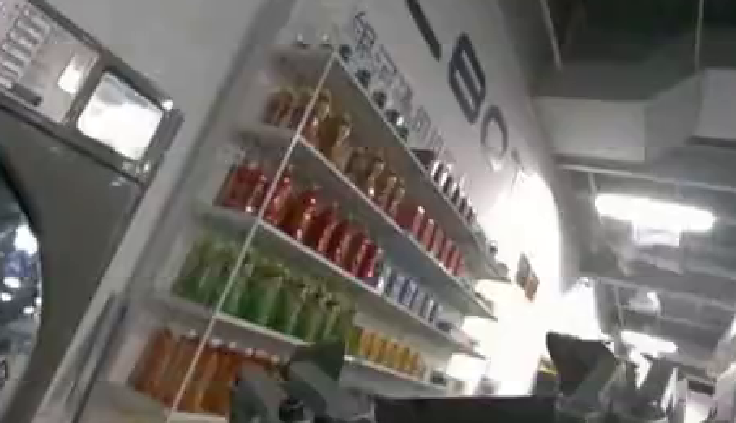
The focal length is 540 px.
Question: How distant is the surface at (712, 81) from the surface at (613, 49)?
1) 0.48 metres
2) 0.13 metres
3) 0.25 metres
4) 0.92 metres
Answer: 4

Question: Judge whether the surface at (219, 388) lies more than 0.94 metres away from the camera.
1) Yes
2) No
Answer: 1

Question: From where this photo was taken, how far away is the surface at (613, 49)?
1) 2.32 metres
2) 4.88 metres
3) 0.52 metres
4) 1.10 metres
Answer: 2

